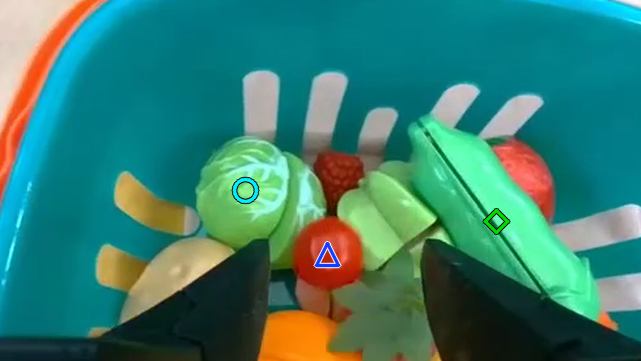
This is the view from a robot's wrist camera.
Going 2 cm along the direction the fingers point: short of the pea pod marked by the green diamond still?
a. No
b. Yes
b

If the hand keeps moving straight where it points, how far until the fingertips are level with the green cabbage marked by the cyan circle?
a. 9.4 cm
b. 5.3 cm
b

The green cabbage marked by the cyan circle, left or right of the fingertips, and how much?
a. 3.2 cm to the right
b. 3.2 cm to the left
b

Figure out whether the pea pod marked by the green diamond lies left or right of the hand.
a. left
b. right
b

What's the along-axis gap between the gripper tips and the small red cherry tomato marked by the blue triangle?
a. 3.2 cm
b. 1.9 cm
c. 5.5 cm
a

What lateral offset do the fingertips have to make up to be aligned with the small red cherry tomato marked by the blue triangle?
0.2 cm to the left

